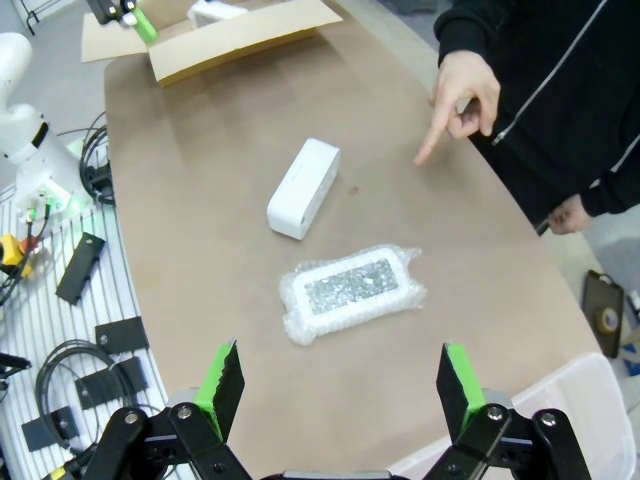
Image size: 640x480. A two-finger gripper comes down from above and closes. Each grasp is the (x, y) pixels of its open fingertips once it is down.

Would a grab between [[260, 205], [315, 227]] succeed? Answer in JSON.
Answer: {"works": false, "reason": "off_balance"}

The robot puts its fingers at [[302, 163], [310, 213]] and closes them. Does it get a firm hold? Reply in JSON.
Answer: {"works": false, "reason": "too_narrow"}

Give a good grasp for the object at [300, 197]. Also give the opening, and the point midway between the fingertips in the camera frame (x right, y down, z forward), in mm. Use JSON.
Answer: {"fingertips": [[280, 176], [332, 199]], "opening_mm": 82, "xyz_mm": [-19, -82, 495]}

